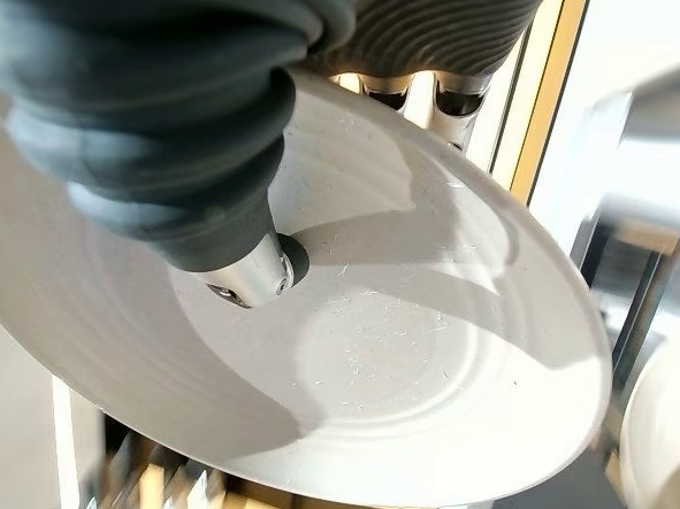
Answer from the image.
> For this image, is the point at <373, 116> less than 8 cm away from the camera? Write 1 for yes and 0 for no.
1
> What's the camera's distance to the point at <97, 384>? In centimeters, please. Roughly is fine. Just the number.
16
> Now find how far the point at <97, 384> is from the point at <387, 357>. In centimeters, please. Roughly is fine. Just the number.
13
